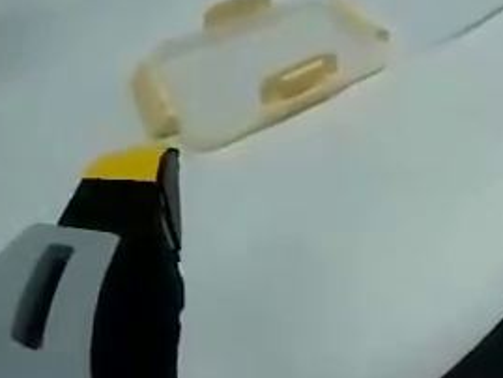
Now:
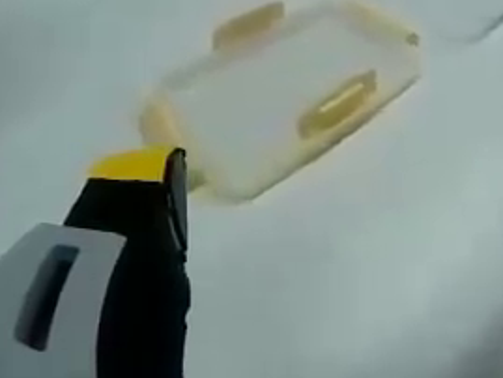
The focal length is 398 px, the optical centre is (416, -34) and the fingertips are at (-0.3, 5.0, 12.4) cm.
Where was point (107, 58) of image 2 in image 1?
[111, 31]
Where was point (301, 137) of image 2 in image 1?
[264, 100]
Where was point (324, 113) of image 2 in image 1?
[286, 81]
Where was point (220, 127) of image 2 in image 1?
[200, 91]
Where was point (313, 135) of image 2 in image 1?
[275, 100]
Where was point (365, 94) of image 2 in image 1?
[326, 71]
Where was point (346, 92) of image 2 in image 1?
[308, 66]
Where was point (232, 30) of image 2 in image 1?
[221, 12]
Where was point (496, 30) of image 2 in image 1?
[469, 33]
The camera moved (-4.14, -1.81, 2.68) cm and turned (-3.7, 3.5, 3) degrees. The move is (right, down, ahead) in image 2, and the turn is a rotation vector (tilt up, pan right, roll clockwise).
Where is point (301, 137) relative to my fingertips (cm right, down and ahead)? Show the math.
In image 1: (264, 100)
Lens distortion: too large to triangulate
Estimated depth ≈ 19.9 cm
Right of the camera ≈ -6.4 cm
Down from the camera ≈ 9.4 cm
From the fingertips = (right, down, depth) - fingertips = (-6.4, 9.4, 19.9) - (-0.3, 5.0, 12.4) = (-6.1, 4.4, 7.5) cm
Between the fingers? no
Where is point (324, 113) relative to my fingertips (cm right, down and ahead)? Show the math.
In image 1: (286, 81)
Lens distortion: too large to triangulate
Estimated depth ≈ 20.2 cm
Right of the camera ≈ -5.0 cm
Down from the camera ≈ 8.0 cm
From the fingertips = (right, down, depth) - fingertips = (-5.0, 8.0, 20.2) - (-0.3, 5.0, 12.4) = (-4.7, 3.0, 7.8) cm
Between the fingers? no
